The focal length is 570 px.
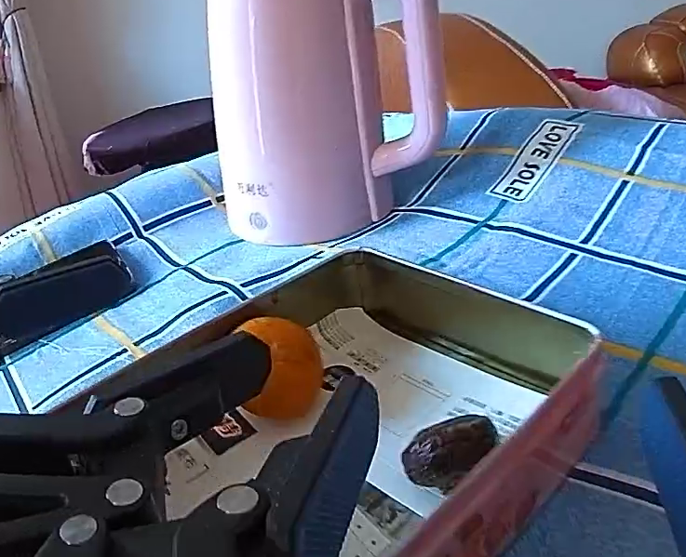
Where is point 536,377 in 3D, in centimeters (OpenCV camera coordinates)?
(8.6, 4.6, 24.5)

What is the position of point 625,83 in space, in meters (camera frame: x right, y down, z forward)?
(1.167, -0.839, 2.109)

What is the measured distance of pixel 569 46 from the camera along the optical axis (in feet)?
7.283

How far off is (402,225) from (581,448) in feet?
0.821

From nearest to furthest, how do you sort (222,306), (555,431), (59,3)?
(555,431), (222,306), (59,3)

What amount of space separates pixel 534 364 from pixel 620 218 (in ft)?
0.527

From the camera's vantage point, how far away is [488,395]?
247mm

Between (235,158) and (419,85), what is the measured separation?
14.8 centimetres

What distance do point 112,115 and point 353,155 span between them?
83.64 inches

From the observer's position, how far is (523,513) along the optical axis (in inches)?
7.09

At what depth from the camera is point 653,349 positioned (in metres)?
0.248

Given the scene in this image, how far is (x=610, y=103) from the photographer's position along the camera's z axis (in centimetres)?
127.4

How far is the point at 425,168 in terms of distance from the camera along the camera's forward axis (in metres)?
0.481

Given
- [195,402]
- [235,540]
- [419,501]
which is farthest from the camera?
[419,501]

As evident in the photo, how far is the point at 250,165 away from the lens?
0.413m

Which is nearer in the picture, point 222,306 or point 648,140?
point 222,306

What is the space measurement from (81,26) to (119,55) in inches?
8.71

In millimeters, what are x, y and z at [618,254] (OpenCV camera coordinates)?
(167, -14, 321)

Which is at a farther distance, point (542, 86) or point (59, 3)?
point (59, 3)

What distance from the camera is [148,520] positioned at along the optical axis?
89mm

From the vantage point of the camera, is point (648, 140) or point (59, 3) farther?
point (59, 3)

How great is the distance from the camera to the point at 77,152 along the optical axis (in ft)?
7.339

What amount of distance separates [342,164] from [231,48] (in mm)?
119
